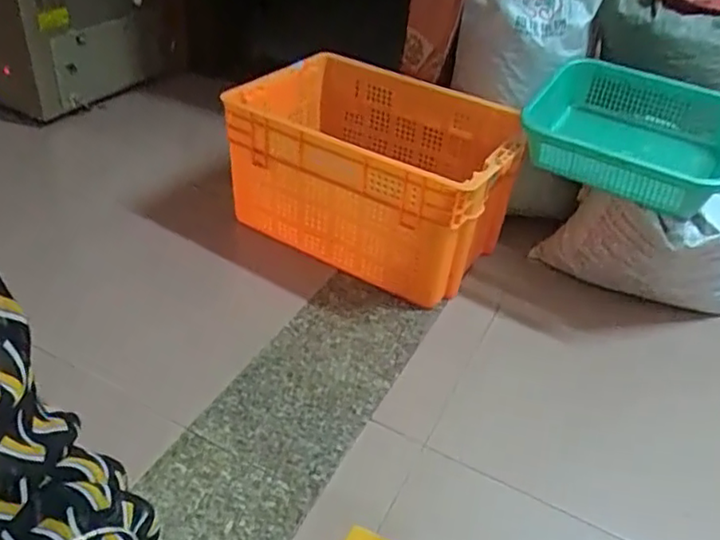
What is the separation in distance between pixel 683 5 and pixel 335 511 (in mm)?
1440

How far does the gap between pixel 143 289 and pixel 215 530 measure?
762 millimetres

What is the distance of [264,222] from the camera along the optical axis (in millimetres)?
1445

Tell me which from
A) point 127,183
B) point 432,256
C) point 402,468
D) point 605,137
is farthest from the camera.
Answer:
point 127,183

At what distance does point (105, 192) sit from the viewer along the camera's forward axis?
1626mm

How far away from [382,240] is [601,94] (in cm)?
63.6

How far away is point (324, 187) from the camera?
1.285 meters

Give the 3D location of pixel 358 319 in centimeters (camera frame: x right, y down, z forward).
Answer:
(-0.3, 10.0, 128.9)

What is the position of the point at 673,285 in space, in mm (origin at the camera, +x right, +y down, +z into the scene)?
(669, 34, 1358)

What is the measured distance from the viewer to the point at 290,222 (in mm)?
1406

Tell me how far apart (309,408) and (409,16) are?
0.941 metres

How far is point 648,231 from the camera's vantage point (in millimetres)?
1246

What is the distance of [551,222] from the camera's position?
5.384 ft

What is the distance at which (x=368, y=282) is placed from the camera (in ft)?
4.557

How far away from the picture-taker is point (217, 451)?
3.373 feet

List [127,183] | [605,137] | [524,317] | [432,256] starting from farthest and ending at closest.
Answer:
[127,183] → [605,137] → [524,317] → [432,256]

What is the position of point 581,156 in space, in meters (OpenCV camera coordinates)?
(0.432, -0.221, 1.235)

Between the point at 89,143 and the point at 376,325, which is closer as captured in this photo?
the point at 376,325

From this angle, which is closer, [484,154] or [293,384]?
[293,384]

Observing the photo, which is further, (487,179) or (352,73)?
(352,73)

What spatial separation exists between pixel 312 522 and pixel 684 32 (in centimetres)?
134.6

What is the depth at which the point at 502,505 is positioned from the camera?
3.393ft

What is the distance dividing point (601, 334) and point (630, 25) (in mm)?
745
